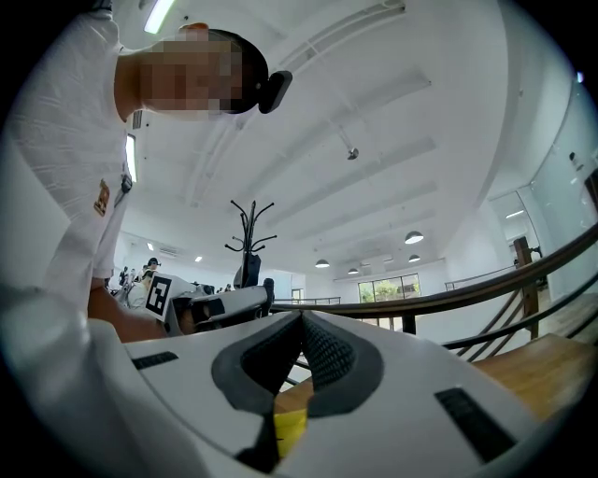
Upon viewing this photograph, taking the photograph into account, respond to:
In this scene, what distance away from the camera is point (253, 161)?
9.695ft

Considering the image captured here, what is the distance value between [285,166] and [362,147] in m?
1.832

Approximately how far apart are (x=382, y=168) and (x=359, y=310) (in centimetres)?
382.9

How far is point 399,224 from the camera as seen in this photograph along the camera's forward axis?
5.224 meters

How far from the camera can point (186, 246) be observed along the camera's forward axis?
627.6cm

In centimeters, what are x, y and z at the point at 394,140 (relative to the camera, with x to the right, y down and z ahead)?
(207.7, -223.1, 241.0)

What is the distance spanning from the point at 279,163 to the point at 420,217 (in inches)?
219.75

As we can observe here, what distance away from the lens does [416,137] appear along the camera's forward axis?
222.0 centimetres

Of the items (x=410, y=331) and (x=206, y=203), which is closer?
(x=410, y=331)

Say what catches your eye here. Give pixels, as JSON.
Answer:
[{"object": "yellow box", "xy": [291, 432]}]

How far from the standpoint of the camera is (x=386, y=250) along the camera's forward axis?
689.4cm

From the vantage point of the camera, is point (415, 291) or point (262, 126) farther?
point (415, 291)

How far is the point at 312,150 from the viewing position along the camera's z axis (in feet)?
9.274

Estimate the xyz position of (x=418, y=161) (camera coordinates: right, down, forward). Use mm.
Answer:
(3033, -2048, 2765)

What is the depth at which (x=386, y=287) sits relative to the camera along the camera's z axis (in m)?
7.132

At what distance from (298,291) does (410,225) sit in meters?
6.495

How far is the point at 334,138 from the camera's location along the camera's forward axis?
8.356 ft

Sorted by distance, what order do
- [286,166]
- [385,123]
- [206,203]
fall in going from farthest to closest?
[206,203], [286,166], [385,123]
